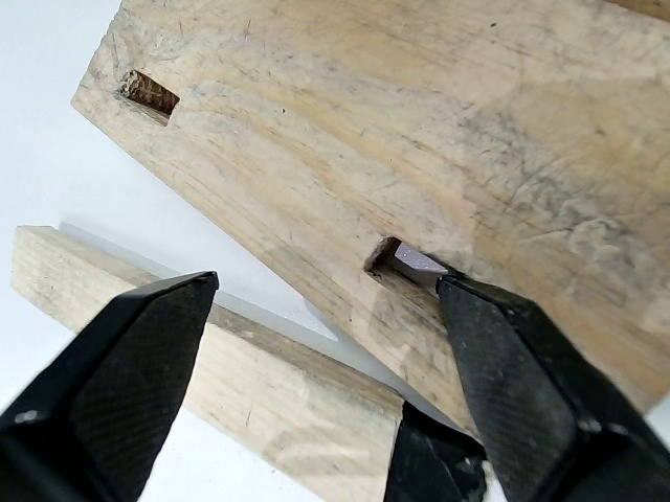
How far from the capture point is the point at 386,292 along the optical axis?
97 millimetres

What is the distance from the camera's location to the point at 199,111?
0.126 metres

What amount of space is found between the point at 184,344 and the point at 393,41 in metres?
0.116

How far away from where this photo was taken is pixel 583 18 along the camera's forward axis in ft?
0.295

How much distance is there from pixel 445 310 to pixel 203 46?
137 mm

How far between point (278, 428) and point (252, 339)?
3.5 cm

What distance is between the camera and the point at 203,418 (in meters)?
0.132

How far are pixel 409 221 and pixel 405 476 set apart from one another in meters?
0.077

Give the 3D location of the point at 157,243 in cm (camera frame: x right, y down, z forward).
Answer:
(-8.8, -1.2, 15.7)

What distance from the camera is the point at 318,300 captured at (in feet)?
0.348

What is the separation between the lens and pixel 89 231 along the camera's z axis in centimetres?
17.2

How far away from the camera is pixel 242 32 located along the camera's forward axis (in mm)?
121

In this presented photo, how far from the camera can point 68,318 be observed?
0.486 ft

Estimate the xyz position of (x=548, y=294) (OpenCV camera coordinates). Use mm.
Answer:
(56, 7, 84)

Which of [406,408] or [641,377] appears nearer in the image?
[641,377]

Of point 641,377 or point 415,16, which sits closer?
point 641,377

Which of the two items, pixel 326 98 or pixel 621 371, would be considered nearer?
pixel 621 371

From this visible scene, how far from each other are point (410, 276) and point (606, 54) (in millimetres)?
83

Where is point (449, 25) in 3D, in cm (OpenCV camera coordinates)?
(3.7, -7.8, 10.2)

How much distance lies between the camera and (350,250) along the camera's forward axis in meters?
0.103

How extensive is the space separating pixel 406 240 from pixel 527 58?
0.215ft
